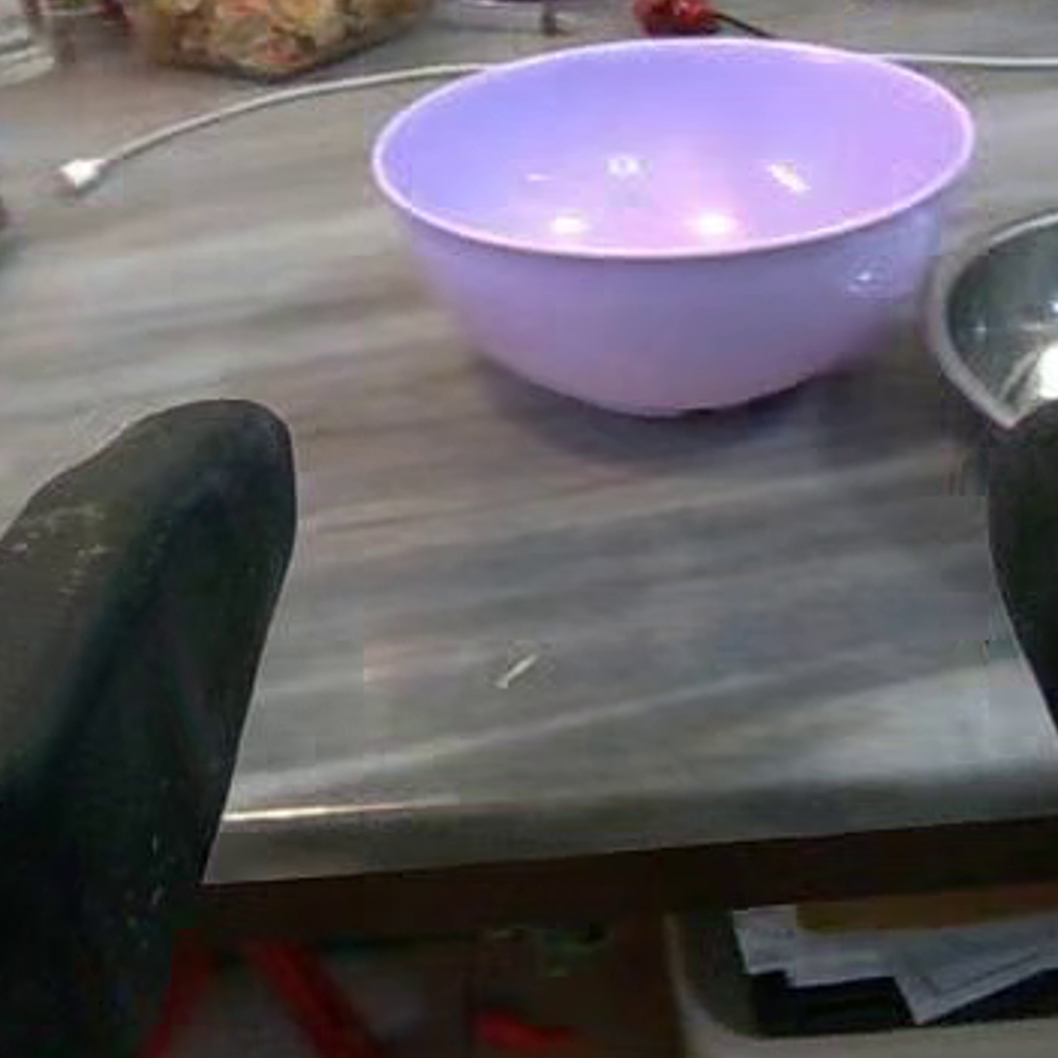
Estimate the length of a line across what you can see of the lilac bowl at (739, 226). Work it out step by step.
Real size ≈ 11.6 cm
Edges: (401, 226), (939, 226)
Apparent size = 939 - 401 = 538 px
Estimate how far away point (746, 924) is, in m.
0.70
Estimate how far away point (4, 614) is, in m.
0.07
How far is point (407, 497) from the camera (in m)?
0.28
